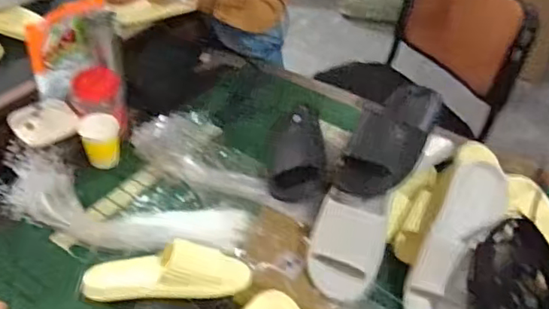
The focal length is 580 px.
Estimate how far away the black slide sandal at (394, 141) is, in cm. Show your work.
Opposite edges: (414, 84), (361, 197)
Physical size ≈ 20.3 cm
Size in the image = √((414 - 361)² + (197 - 84)²) = 125 px
Depth = focal length × physical size / size in the image = 580 × 20.3 / 125 = 94.2 cm
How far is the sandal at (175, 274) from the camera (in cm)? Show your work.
Opposite edges: (83, 275), (251, 270)
Physical size ≈ 24.4 cm
Size in the image = √((251 - 83)² + (275 - 270)²) = 168 px
Depth = focal length × physical size / size in the image = 580 × 24.4 / 168 = 84.2 cm
